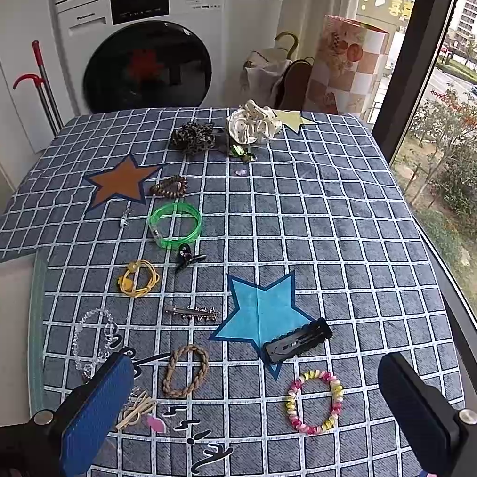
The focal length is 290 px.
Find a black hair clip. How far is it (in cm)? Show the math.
Pixel: (310, 335)
Edges: (266, 356), (329, 326)
Size in pixels = sqrt((329 - 266)**2 + (356 - 326)**2) = 70 px
Real size ~ 8.1 cm
Depth = focal length * real size / size in pixels = 290 * 8.1 / 70 = 33.6 cm
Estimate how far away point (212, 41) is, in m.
0.821
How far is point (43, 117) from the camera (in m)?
0.817
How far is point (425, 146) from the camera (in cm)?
86.2
